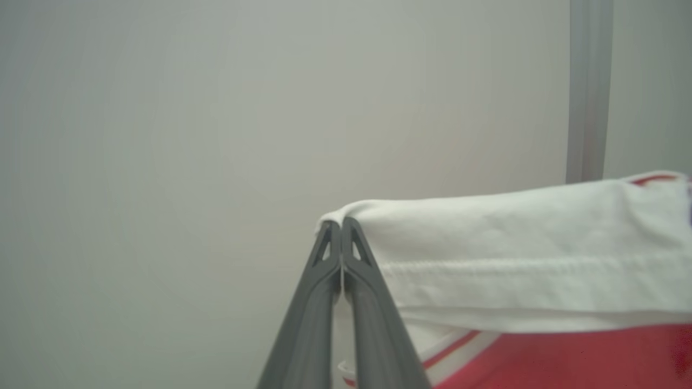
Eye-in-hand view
(1) Please report the distance between the lens and the metal post at <590, 92>.
Solution: 35.7 cm
(2) How far off is the point at <130, 225> from whoever took this picture?
Solution: 28.6 cm
(3) Camera distance of the point at <290, 259>?
Solution: 32.7 cm
(4) At what distance from the camera does the point at <186, 186> appear?
Solution: 28.7 cm
(5) Depth reading at the point at <215, 308>?
Solution: 32.5 cm
